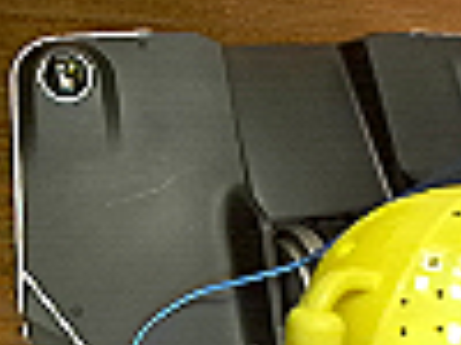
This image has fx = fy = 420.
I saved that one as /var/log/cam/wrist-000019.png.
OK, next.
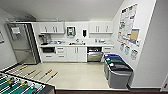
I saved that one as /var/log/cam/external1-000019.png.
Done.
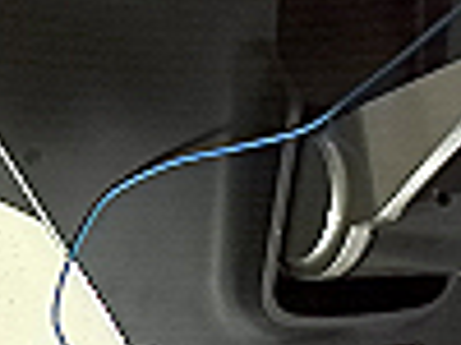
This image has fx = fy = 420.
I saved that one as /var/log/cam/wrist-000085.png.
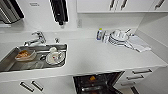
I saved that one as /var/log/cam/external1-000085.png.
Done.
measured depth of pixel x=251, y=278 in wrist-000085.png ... 33.0 cm
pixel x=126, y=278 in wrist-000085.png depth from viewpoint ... 31.0 cm
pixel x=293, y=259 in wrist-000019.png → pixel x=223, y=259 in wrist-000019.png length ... 8.0 cm
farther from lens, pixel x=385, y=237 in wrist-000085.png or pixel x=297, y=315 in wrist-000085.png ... pixel x=297, y=315 in wrist-000085.png
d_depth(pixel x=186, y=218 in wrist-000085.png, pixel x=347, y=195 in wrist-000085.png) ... 4.4 cm
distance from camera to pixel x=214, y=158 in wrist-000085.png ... 32.7 cm
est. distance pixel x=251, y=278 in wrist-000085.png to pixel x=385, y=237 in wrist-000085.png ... 10.6 cm
